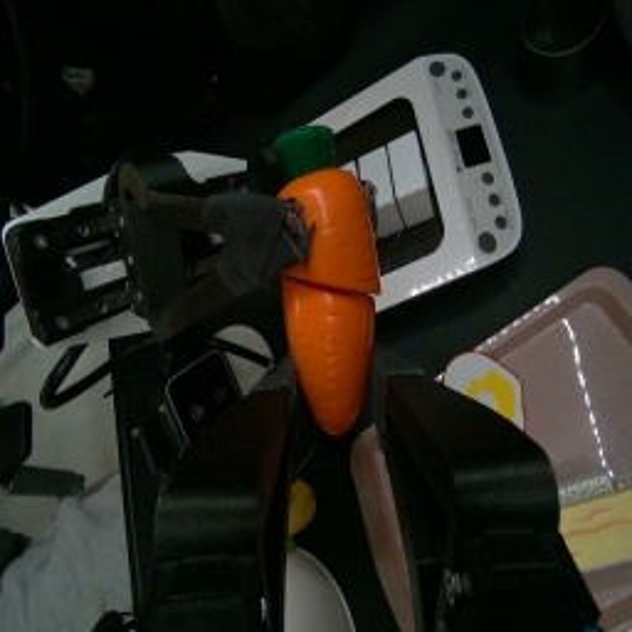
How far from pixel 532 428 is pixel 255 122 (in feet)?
1.19

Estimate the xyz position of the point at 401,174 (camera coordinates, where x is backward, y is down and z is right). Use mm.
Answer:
(-270, -73, 58)

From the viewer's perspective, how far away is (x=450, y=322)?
30.3 centimetres

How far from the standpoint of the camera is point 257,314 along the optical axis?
0.38m

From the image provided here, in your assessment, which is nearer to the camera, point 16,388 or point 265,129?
point 265,129

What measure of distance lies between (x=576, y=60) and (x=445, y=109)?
9.4 centimetres

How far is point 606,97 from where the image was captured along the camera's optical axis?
0.29 metres

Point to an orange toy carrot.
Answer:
(327, 292)

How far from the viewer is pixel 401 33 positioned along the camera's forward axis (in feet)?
1.27

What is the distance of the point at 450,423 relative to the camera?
86 millimetres

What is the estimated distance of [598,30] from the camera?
0.901 ft

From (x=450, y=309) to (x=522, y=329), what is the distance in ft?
0.17

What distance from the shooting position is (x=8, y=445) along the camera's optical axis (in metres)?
0.64

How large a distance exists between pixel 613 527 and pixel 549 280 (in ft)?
0.42

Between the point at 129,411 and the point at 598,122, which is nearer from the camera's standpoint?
the point at 598,122

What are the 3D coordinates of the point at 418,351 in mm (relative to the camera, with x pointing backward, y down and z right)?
(-308, 22, 80)

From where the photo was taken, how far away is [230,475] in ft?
0.25

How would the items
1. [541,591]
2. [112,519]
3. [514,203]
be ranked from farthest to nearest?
[112,519] → [514,203] → [541,591]
